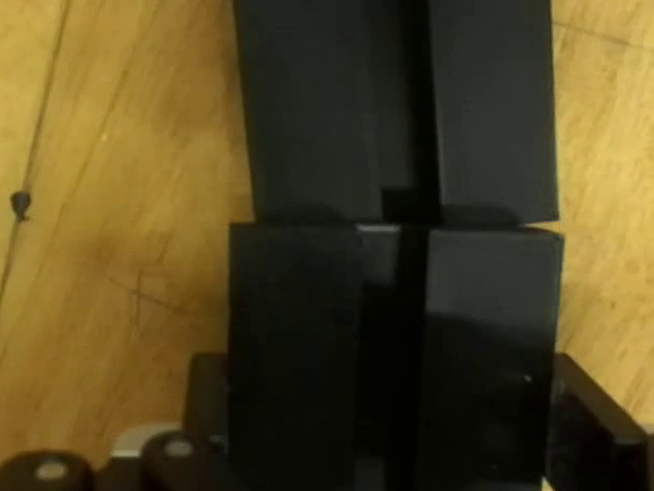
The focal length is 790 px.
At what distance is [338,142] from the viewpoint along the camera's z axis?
0.147m

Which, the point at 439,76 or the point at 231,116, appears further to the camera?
the point at 231,116

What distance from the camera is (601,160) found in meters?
0.191

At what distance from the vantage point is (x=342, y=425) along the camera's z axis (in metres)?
0.146

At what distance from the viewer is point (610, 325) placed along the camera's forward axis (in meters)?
0.196

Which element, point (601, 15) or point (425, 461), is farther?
point (601, 15)

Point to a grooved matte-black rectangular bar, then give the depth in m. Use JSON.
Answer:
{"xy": [325, 347], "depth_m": 0.145}

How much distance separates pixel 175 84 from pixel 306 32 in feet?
0.127

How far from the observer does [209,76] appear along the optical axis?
0.171 meters

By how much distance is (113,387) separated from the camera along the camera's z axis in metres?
0.174

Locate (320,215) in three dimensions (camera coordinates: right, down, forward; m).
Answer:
(-0.002, -0.005, 0.148)

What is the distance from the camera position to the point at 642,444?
0.129m

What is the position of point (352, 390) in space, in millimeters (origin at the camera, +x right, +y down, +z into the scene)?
(4, 27, 146)

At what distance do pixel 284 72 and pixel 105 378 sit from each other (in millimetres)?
80

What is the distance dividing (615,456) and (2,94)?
0.448 feet

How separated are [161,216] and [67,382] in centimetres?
4.3

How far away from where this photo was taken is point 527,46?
0.496 ft

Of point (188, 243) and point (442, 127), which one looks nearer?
point (442, 127)
